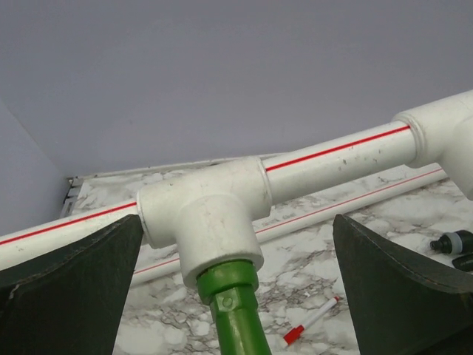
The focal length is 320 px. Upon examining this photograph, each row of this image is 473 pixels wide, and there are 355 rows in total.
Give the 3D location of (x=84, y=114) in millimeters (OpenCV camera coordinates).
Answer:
(-293, -122, 632)

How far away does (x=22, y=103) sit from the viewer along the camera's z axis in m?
0.611

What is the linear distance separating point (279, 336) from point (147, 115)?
46.0 centimetres

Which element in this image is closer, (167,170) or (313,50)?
(313,50)

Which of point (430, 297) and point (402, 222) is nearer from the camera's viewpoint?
point (430, 297)

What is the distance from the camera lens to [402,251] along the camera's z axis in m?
0.097

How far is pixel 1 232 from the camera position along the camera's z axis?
58.0 cm

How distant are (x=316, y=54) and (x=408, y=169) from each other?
304 mm

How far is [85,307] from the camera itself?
0.324ft

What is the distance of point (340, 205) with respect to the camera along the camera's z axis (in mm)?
601

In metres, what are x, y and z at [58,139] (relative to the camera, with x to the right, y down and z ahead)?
(-0.369, -0.079, 0.681)

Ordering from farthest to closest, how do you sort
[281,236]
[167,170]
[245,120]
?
[167,170] → [245,120] → [281,236]

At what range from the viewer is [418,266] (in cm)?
8.3

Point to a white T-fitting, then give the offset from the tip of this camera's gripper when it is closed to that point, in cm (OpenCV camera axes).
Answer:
(206,215), offset (-1.4, -0.3, 0.3)

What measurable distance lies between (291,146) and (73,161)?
1.600ft

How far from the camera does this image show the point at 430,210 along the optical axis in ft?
1.863

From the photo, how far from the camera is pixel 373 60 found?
0.546 meters

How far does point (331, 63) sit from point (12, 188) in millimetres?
625
